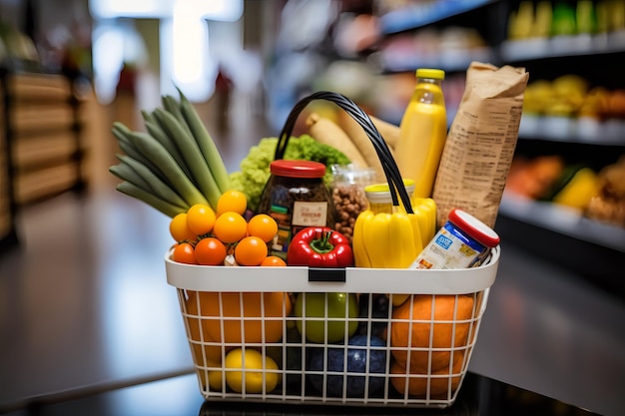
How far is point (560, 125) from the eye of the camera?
10.9ft

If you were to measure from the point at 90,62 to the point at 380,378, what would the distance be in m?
6.77

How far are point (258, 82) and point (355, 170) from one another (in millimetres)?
17740

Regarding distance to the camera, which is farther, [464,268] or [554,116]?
[554,116]

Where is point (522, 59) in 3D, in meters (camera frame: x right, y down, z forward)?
(1.30, -0.92, 3.71)

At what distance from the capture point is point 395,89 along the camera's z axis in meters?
5.92

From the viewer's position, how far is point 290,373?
79cm

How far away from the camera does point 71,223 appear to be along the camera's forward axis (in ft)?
12.9

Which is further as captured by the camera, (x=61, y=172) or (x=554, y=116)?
(x=61, y=172)

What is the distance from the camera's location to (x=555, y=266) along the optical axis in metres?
3.05

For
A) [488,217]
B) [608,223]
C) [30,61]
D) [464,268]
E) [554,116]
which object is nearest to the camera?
[464,268]

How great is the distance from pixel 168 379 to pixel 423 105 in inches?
22.8

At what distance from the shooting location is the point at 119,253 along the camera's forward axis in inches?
123

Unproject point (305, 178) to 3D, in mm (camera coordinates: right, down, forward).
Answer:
(-11, -43, 854)

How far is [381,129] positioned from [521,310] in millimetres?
1470

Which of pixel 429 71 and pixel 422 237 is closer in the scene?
pixel 422 237

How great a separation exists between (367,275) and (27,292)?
2140mm

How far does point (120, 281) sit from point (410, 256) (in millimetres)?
2084

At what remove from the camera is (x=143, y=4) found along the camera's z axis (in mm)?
16953

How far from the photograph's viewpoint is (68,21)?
32.1 ft

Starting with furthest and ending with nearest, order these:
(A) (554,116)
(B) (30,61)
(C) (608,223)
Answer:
1. (B) (30,61)
2. (A) (554,116)
3. (C) (608,223)

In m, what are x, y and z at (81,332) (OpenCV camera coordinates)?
(-0.78, 0.42, 2.01)

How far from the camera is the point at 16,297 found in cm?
238
